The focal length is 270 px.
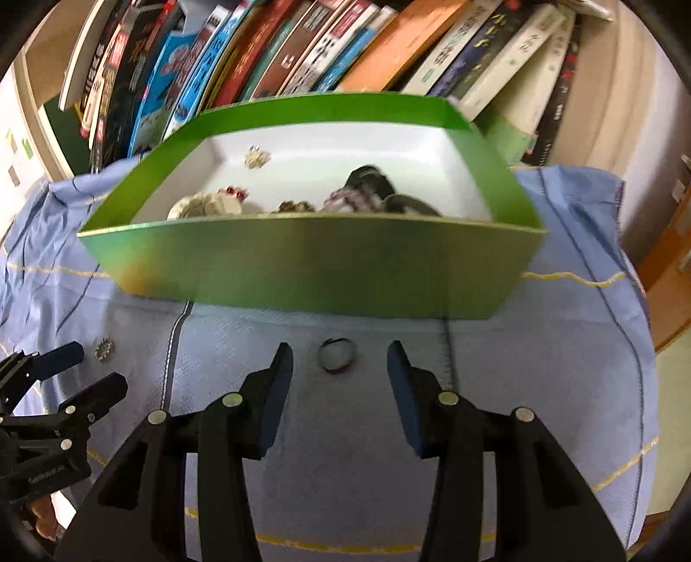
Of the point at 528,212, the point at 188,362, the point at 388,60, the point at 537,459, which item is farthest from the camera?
the point at 388,60

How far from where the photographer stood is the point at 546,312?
14.3cm

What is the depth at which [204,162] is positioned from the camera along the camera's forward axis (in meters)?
0.258

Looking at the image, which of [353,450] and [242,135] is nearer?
[353,450]

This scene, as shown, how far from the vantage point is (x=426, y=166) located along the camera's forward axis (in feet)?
0.814

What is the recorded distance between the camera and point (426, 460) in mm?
104

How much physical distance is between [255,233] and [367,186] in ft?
0.362

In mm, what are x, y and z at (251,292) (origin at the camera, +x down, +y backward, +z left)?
(6, -142, 50)

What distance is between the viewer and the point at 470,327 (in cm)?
14.4

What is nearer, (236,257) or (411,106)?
(236,257)

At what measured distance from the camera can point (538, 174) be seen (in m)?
0.217

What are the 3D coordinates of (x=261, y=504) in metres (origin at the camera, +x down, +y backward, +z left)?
(0.110, -0.093, 0.040)

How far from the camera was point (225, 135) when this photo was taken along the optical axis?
0.252 meters

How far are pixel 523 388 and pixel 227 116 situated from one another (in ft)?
1.160

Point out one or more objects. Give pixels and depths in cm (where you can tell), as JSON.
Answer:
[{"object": "dark band", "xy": [371, 179]}, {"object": "green box", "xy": [311, 263], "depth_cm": 11.6}]

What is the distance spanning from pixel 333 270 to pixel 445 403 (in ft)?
0.239

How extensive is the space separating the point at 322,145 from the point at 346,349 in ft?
0.720

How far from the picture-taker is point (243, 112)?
0.229 meters
